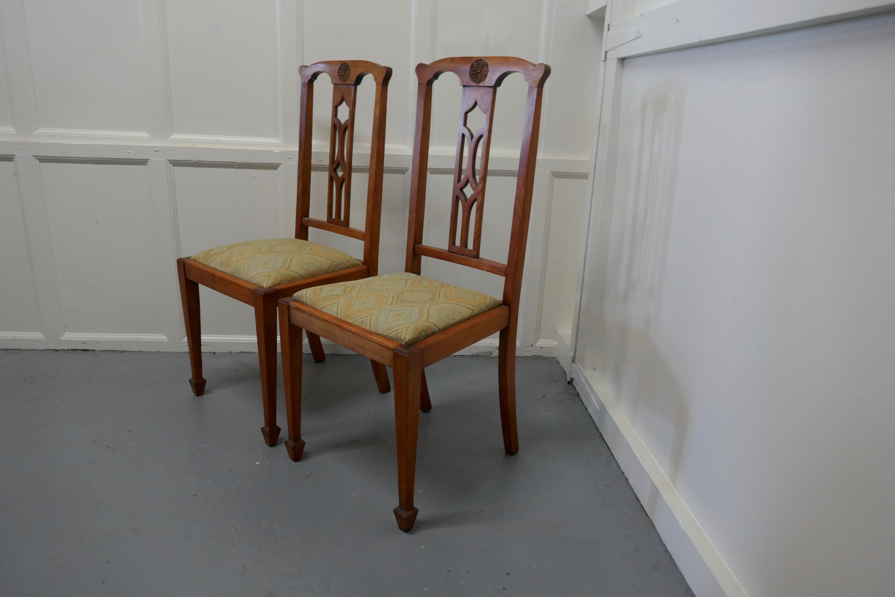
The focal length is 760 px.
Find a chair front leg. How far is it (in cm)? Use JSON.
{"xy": [406, 430], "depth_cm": 168.5}
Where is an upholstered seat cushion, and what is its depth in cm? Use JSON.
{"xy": [399, 305], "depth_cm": 178.2}
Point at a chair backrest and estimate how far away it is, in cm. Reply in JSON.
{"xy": [465, 169], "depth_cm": 202.4}
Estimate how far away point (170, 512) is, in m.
1.77
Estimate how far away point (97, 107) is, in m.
2.38
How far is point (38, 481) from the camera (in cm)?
185.2
